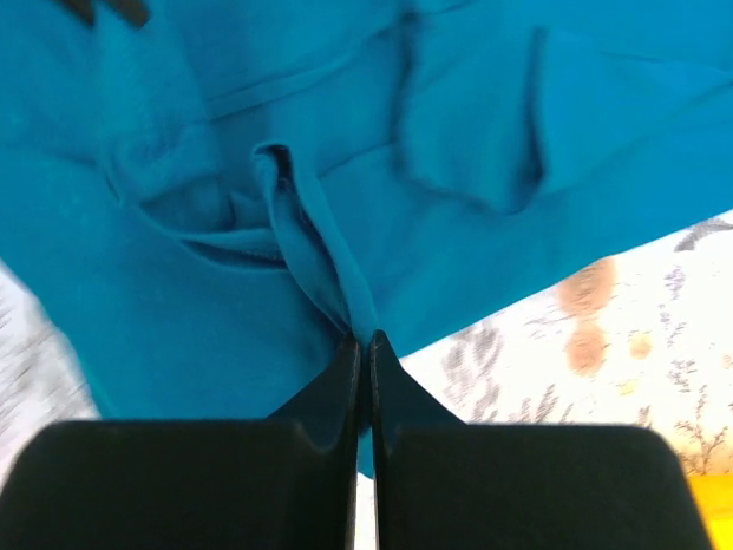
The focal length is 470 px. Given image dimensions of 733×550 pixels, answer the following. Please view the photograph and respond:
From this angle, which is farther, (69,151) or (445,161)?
(445,161)

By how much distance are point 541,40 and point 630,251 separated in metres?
0.128

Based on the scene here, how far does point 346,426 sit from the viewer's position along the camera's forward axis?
76 mm

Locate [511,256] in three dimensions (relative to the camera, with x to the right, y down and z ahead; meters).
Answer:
(0.074, -0.009, 0.235)

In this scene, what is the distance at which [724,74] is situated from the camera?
246mm

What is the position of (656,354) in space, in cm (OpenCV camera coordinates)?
(17.8, 4.9, 27.9)

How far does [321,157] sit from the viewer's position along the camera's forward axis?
0.689 ft

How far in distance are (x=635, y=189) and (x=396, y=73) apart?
0.145m

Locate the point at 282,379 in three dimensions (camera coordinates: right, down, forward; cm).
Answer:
(-3.0, 3.8, 16.9)

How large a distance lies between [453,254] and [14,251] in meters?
0.185

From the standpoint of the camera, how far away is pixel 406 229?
223mm

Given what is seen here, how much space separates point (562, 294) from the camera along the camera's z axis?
0.844ft

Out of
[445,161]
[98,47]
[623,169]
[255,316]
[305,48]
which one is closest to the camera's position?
[98,47]

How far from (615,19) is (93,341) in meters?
0.281

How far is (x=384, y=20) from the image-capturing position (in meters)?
0.199

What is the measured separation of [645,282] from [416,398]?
23.7 cm

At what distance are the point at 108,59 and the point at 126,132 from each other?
0.064ft

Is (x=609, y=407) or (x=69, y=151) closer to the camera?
(x=69, y=151)

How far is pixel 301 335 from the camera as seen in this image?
6.44 inches

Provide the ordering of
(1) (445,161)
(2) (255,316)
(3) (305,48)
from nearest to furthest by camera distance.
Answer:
1. (2) (255,316)
2. (3) (305,48)
3. (1) (445,161)

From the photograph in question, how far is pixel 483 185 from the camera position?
0.224m

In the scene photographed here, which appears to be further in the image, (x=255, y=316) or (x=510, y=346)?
(x=510, y=346)

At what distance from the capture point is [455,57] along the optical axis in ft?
0.695
